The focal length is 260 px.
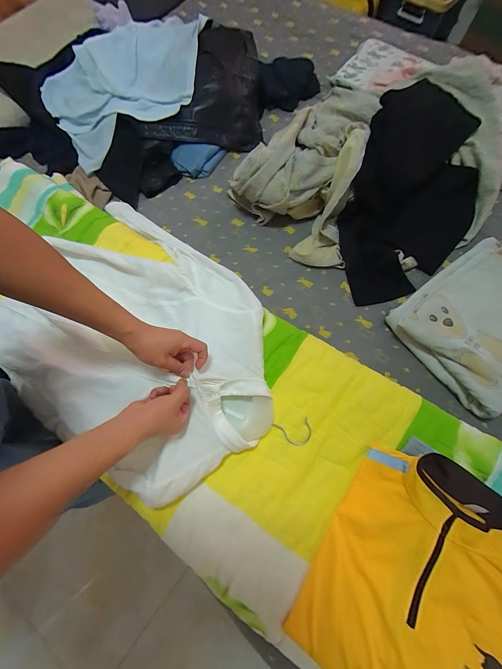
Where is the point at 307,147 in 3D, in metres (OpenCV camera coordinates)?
(0.150, -0.498, 0.705)

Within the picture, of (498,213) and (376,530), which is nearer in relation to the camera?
(376,530)

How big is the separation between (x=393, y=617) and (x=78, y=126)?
1462 mm

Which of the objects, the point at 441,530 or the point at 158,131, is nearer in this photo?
the point at 441,530

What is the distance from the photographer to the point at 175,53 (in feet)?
2.754

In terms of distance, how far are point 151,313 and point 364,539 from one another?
59.0cm

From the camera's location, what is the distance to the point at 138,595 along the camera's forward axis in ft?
3.507

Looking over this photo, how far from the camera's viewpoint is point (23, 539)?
0.262 m

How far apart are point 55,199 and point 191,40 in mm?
702

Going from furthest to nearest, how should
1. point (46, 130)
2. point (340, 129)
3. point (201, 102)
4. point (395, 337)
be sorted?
point (46, 130), point (201, 102), point (340, 129), point (395, 337)

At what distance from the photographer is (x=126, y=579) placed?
43.08 inches

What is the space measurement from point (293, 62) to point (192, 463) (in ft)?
4.477

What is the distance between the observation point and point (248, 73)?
87.9 centimetres

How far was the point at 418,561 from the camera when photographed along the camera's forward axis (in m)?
0.424

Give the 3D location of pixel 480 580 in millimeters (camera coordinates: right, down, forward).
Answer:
(353, 378, 406)

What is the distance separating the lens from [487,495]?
432mm

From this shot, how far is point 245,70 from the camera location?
2.888 feet

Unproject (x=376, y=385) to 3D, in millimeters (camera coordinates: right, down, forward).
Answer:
(259, 104, 544)

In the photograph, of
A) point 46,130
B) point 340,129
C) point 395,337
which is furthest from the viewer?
point 46,130

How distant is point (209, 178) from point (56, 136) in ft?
1.985

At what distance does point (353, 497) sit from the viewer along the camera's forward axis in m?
0.477

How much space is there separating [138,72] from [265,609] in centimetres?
137.7

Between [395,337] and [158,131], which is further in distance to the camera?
[158,131]
